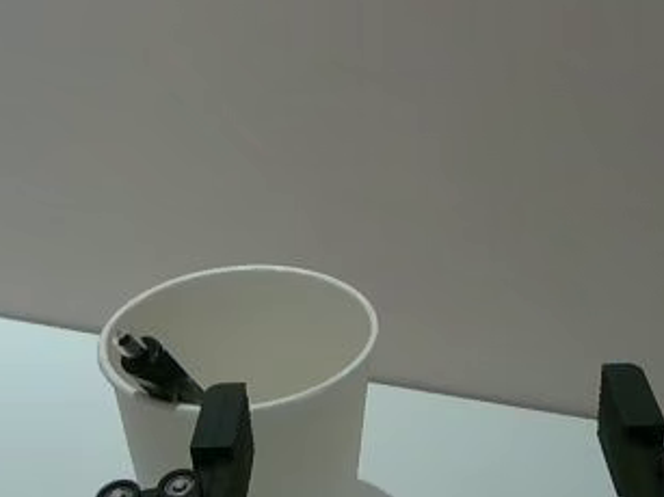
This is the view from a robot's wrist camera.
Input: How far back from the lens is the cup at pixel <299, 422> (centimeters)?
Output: It's roughly 23.9 cm from the lens.
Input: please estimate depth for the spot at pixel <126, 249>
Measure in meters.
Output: Maybe 0.470 m.
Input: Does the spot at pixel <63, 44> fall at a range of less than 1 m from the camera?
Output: Yes.
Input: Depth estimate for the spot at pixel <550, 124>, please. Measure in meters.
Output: Close to 0.354 m.
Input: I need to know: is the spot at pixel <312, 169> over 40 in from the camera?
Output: No.
